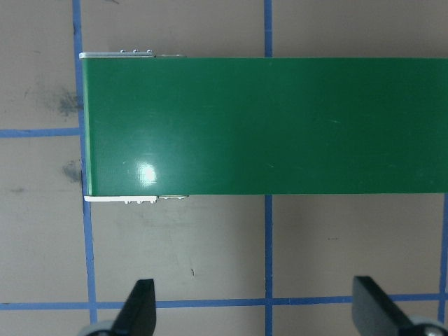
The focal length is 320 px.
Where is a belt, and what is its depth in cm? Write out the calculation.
Location: (267, 126)
Opposite edges: (264, 58), (264, 194)
Size in the image = 194 - 58 = 136 px
Physical size: about 14.7 cm
Depth = focal length * physical size / size in the image = 320 * 14.7 / 136 = 34.6 cm
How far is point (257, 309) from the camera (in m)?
0.45
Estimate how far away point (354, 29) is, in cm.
41.6
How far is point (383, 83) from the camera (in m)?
0.35
